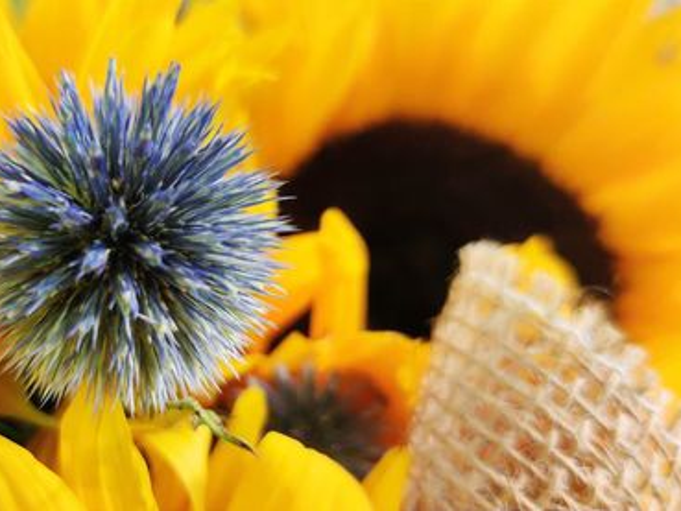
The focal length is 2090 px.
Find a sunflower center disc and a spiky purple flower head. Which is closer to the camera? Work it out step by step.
Sunflower center disc: at (438, 211), depth ≈ 35.2 cm
Spiky purple flower head: at (120, 244), depth ≈ 26.7 cm
Compare the depths: 26.7 < 35.2
Closer: spiky purple flower head
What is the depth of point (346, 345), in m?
0.321
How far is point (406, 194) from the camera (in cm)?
35.1
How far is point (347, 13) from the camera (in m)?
0.325
